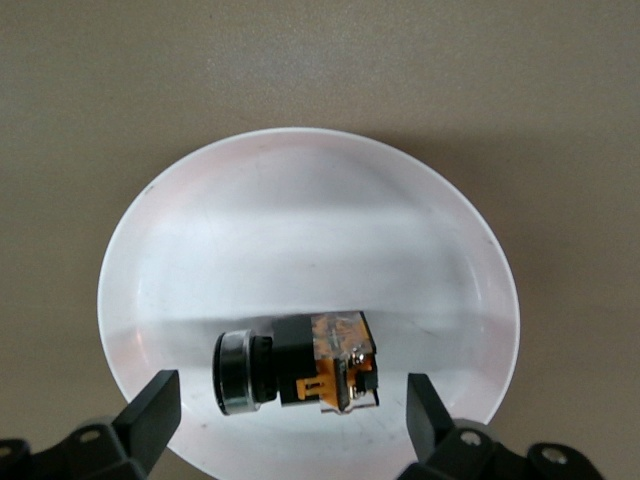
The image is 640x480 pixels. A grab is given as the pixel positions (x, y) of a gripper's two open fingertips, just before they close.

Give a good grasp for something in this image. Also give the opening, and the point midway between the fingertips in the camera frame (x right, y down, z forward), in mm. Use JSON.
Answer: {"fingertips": [[262, 414], [340, 274]], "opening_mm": 86, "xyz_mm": [-11, 51, 181]}

